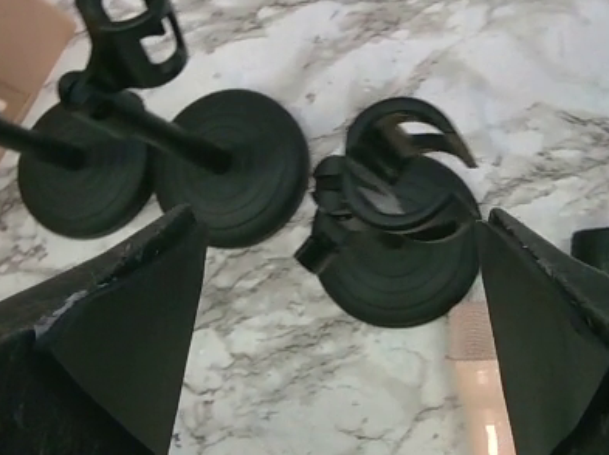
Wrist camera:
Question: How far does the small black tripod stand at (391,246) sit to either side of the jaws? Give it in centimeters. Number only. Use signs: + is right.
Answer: 2.4

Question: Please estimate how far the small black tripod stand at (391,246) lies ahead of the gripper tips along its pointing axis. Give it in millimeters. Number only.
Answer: 116

